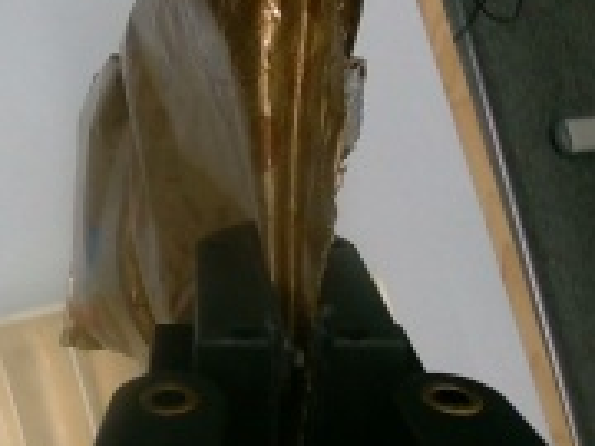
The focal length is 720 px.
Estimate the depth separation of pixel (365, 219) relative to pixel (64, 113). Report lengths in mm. 83 mm
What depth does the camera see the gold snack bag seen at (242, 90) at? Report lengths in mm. 87 mm
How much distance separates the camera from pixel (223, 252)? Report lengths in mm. 94 mm
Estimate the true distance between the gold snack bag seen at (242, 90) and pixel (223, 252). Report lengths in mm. 21 mm
